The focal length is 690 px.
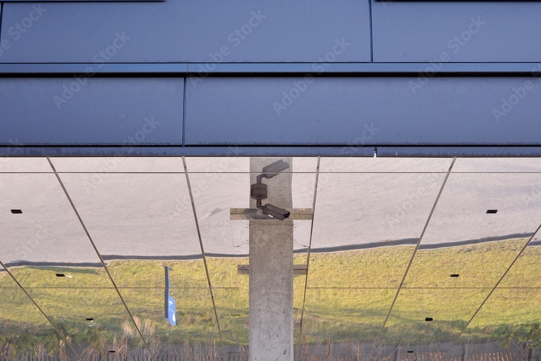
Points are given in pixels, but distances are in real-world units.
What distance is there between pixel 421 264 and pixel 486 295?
5.80 feet

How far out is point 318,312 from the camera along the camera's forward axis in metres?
11.8

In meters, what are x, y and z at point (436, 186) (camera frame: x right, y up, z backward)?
(1.93, -0.07, -7.99)

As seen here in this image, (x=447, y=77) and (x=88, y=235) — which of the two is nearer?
(x=447, y=77)

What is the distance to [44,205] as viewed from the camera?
8.32 meters

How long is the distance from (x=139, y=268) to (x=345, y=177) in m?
3.76

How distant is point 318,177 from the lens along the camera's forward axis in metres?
7.73

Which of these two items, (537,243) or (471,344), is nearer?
(537,243)

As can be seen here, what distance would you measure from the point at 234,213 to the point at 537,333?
7250 mm

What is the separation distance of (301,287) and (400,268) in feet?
5.51

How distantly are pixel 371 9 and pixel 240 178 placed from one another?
7.68 ft

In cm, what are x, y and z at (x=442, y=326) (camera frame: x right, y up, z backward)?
(307, -260, -1228)

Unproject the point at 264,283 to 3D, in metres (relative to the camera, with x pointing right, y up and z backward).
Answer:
(-0.07, -1.22, -8.14)

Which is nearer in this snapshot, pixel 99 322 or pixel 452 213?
pixel 452 213

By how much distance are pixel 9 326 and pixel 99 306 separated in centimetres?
203

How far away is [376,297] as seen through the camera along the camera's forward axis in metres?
11.1

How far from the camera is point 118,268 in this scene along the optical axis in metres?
9.90

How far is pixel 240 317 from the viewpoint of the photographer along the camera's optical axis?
12.1 meters

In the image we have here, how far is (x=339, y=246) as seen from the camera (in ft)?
31.1

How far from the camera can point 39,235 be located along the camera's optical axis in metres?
9.11

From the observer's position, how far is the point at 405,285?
10.6m

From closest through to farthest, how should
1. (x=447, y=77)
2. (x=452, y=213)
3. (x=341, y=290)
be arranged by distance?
(x=447, y=77) → (x=452, y=213) → (x=341, y=290)

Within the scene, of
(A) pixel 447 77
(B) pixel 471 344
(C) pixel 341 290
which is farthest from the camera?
(B) pixel 471 344
